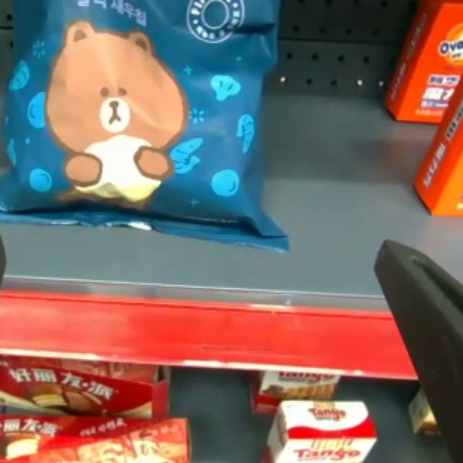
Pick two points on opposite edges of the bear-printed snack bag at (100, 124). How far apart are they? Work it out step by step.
Actual size ~ 14.5 cm
Edge pixels: (5, 124), (258, 124)
Size in pixels = 258 - 5 = 253 px
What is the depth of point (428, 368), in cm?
10.0
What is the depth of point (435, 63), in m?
0.378
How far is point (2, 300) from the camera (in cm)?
26.8
